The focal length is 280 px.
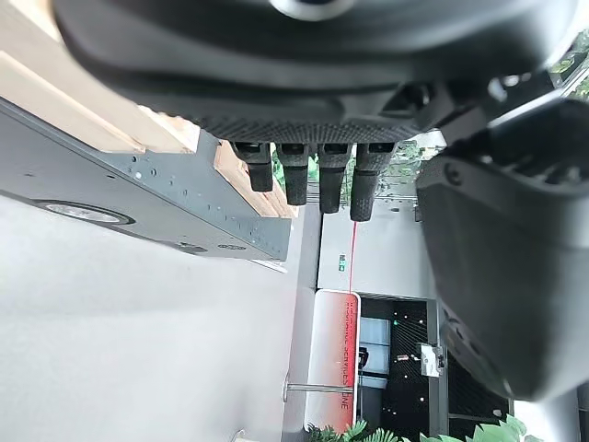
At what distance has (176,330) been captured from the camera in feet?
3.892

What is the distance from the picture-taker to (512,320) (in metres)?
0.062

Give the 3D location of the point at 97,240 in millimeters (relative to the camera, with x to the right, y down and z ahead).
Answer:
(-621, 29, 809)

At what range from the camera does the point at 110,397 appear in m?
0.885

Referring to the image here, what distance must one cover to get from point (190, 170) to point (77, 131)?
9.09 inches

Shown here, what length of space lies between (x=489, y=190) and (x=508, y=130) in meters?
0.012

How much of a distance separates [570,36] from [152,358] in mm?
1312

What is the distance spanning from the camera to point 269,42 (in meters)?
0.045

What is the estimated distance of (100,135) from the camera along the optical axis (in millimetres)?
322

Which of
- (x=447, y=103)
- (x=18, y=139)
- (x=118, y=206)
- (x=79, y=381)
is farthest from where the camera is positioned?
(x=79, y=381)

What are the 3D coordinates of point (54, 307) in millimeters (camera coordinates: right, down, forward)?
(-656, 196, 707)

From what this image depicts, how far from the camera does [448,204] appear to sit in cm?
6.4

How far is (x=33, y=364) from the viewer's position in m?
0.660

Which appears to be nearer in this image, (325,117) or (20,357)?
(325,117)

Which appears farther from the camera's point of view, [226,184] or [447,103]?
[226,184]

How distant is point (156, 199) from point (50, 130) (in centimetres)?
19.3

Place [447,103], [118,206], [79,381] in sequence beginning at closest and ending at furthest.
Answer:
[447,103]
[118,206]
[79,381]

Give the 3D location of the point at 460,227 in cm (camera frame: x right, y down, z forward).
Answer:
(3.4, -0.1, 6.4)

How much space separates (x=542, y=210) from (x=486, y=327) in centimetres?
3.3

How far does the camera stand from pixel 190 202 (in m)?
0.559

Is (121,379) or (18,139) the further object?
(121,379)

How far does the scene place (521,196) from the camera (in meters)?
0.051
